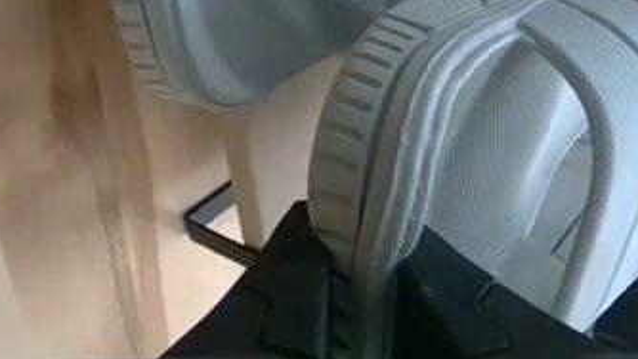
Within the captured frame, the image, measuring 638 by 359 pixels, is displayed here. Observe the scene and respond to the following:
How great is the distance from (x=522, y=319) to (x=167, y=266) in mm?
209

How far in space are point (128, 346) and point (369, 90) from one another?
0.199 metres

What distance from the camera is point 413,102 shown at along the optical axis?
3.58 inches

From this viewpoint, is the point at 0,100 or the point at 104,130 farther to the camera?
the point at 104,130

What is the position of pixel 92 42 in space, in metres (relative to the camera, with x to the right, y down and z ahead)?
(-0.075, -0.045, 0.200)

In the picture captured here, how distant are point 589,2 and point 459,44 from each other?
0.138ft

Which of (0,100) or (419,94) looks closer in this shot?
(419,94)

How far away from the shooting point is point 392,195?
0.087 m

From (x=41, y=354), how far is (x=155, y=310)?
0.166 ft

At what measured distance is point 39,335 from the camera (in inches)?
8.61

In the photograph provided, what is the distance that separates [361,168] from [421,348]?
0.026 meters

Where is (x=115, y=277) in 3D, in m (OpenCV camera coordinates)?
(-0.077, 0.037, 0.239)

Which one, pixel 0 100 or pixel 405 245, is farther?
pixel 0 100

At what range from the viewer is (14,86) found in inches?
7.25

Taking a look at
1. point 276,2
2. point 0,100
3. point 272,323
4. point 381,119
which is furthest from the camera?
point 0,100

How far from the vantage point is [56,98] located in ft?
0.644

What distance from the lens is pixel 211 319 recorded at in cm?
6.8

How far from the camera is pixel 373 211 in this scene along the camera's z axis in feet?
0.285

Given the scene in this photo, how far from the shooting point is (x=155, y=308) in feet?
0.855

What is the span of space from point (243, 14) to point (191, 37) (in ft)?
0.053

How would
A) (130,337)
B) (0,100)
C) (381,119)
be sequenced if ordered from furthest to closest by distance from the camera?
(130,337) > (0,100) > (381,119)

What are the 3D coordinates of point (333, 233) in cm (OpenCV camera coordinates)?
(0.2, 0.7, 8.9)

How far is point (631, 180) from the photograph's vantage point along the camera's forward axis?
0.389ft
